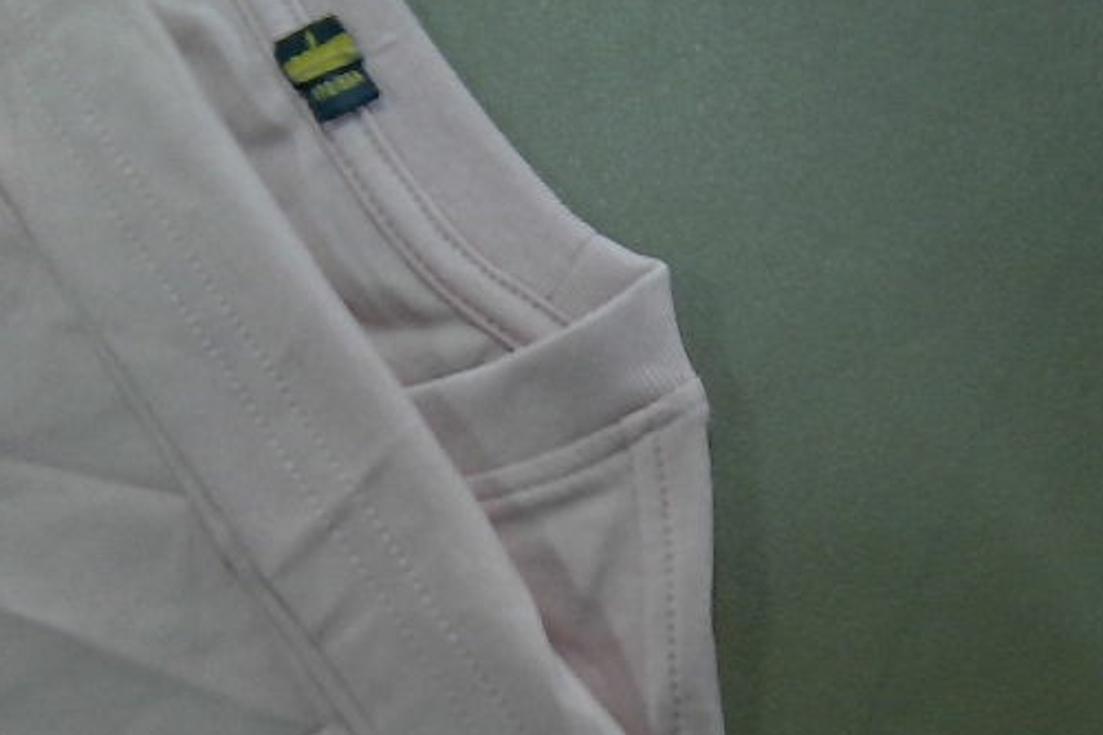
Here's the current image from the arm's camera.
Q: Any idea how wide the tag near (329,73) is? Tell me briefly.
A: Roughly 1.2 centimeters.
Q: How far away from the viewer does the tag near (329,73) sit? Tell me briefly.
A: Estimated at 16.5 centimeters.
